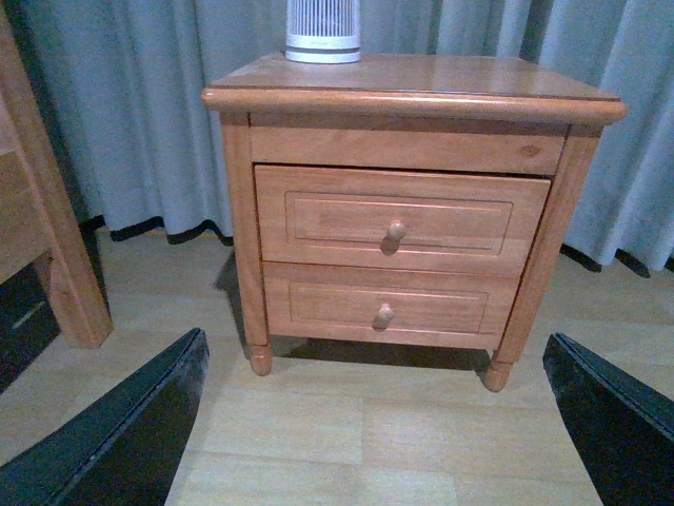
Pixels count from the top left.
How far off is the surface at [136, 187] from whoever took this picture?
103.6 cm
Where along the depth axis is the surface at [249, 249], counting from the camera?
56.0 cm
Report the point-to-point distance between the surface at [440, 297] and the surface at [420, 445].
23.4 cm
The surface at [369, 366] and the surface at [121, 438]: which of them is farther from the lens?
the surface at [369, 366]
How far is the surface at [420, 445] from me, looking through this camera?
63.0 cm
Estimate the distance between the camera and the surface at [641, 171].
84.9 cm
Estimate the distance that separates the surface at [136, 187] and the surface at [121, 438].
109.2 cm
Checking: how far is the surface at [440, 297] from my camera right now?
57.7 cm
